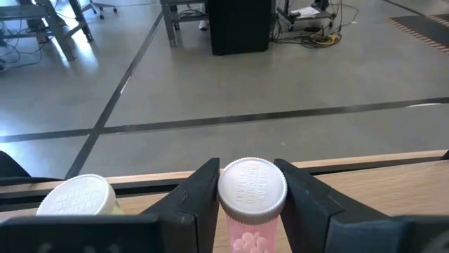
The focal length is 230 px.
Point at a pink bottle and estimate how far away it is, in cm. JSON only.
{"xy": [252, 193], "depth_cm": 8.0}
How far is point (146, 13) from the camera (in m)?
3.669
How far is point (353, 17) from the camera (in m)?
3.012
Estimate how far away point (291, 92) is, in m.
1.808
